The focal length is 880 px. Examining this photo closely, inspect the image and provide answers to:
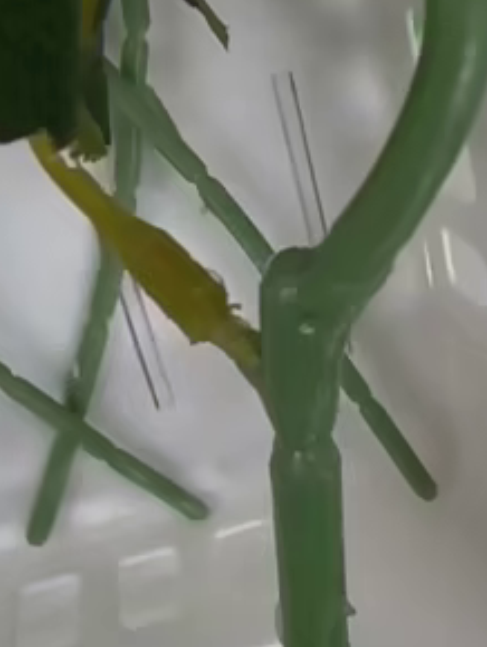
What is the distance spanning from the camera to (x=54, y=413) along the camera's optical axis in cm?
21.5

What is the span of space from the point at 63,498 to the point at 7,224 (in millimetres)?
72

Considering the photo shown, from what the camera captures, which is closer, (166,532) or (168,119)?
(168,119)

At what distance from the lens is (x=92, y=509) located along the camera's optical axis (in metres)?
0.229

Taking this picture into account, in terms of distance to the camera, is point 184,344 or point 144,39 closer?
point 144,39

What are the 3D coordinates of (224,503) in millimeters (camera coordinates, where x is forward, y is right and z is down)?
(229, -5, 46)

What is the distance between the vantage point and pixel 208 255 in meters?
0.206

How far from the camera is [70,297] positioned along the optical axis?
0.677 ft

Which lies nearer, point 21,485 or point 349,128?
point 349,128

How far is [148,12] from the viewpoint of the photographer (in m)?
0.182

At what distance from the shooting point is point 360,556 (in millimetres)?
211

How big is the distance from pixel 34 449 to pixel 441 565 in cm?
10.1

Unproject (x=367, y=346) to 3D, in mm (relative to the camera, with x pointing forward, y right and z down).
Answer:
(216, 31, 6)

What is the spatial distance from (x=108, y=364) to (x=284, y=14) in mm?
91

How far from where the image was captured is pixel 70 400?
216 millimetres

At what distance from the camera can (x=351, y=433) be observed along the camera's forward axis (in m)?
0.223
